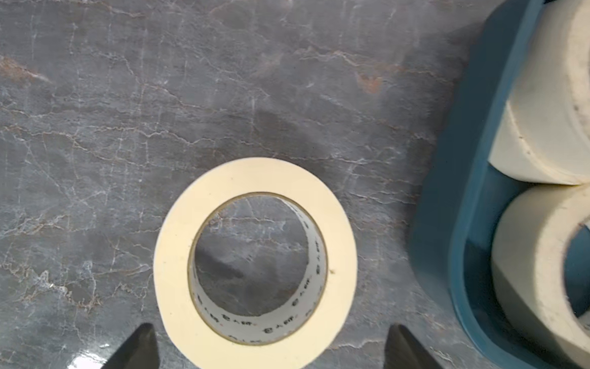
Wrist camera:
Estimate the distance from the camera to the storage box at pixel (458, 250). Answer in a sentence.
It's roughly 18.4 centimeters from the lens.

is the loose roll at pixel (175, 271) closer than 9 centimeters to the camera
Write 1 for yes and 0 for no.
0

Check which of the spot at pixel (373, 349) and the spot at pixel (59, 282) is farther from the camera. Tell me briefly.
The spot at pixel (373, 349), I'd say.

What's the depth to the spot at pixel (16, 50)? Answer in a sentence.
The camera is 19.1 centimeters from the spot at pixel (16, 50).

